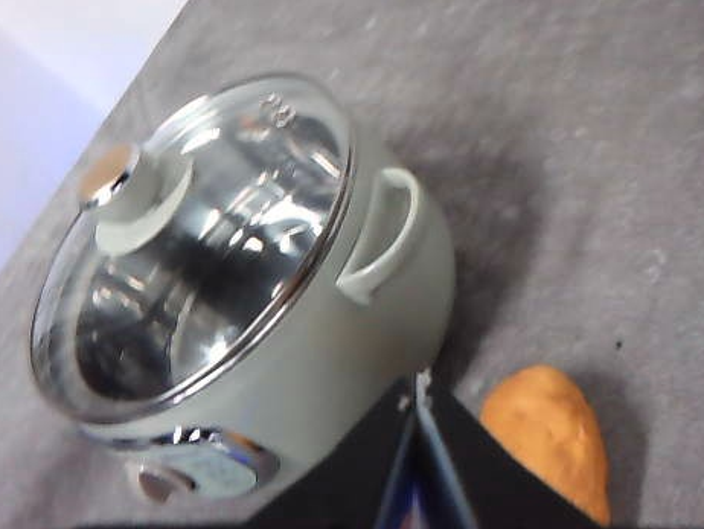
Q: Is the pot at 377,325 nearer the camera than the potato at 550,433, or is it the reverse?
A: Between the pot at 377,325 and the potato at 550,433, the one more in the foreground is the potato.
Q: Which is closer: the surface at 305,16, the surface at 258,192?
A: In this photo, of the surface at 305,16 and the surface at 258,192, the one closer to the camera is the surface at 258,192.
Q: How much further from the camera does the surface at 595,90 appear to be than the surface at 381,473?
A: The distance from the camera to the surface at 595,90 exceeds that to the surface at 381,473 by 38.4 centimeters.
